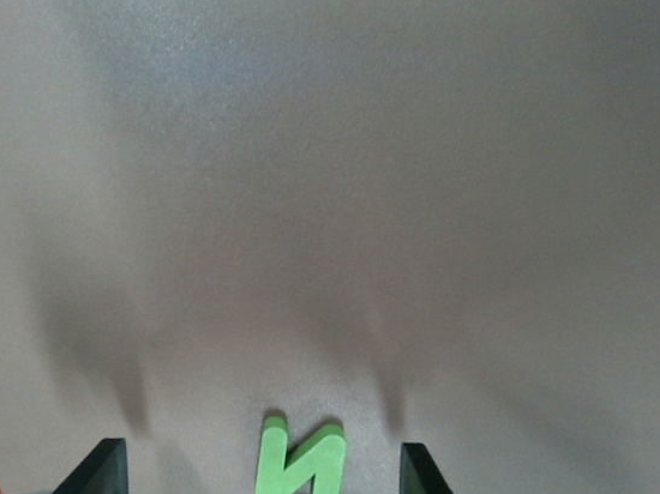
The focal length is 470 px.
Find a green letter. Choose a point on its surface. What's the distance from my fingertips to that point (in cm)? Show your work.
Where the fingertips would meet: pixel (263, 465), depth ≈ 16.4 cm
Green letter: pixel (317, 458), depth ≈ 16.1 cm
Ahead = object depth - fingertip depth = 16.1 - 16.4 = -0.3 cm
Right of the fingertips ≈ 1.9 cm
Down from the fingertips ≈ -0.3 cm
Straight-line distance = √(ahead² + right² + down²) = √((-0.3)² + 1.9² + (-0.3)²) = 1.9 cm
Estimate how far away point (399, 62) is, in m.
0.149
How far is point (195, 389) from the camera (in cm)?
16.7
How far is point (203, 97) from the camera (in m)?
0.153
